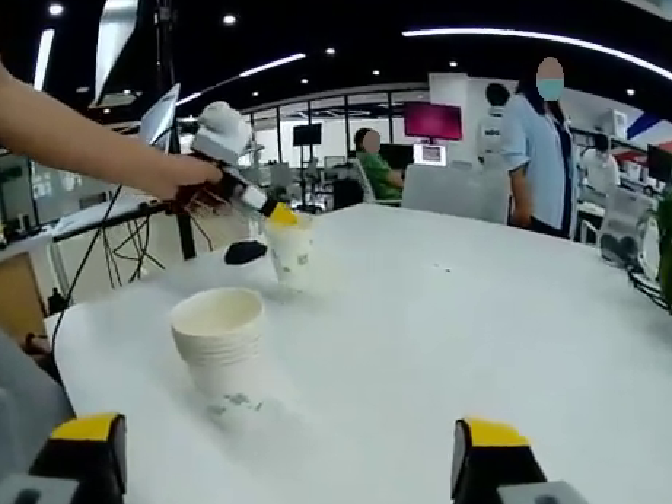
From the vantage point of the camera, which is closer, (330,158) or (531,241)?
(531,241)

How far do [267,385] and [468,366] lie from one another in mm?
225

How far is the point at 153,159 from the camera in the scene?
31.2 centimetres

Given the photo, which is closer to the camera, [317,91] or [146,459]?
[146,459]

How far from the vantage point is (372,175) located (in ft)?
7.254

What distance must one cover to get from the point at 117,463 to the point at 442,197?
1.220 metres

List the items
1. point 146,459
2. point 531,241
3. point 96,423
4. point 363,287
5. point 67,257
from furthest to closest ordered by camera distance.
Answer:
1. point 67,257
2. point 531,241
3. point 363,287
4. point 146,459
5. point 96,423

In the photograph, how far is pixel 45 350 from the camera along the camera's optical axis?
0.535 meters

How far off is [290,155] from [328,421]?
18.122 ft

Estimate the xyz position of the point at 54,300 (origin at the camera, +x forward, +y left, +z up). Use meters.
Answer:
(1.398, 1.888, -0.306)

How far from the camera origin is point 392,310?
437 mm

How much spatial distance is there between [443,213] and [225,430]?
3.603ft

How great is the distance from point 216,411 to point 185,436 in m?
0.040

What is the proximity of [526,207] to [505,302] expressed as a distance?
3.251 feet

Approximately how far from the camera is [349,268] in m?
0.596

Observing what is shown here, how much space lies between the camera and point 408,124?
2.662m

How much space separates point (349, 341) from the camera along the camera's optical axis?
36.3cm

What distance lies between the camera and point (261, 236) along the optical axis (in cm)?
81.1

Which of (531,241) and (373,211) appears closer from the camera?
(531,241)

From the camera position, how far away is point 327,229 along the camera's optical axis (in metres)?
0.883

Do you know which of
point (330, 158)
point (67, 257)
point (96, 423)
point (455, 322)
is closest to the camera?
point (96, 423)

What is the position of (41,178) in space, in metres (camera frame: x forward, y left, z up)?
(3.607, 5.406, 1.558)

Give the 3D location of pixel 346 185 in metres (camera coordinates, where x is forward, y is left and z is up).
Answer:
(4.022, -0.149, 0.882)
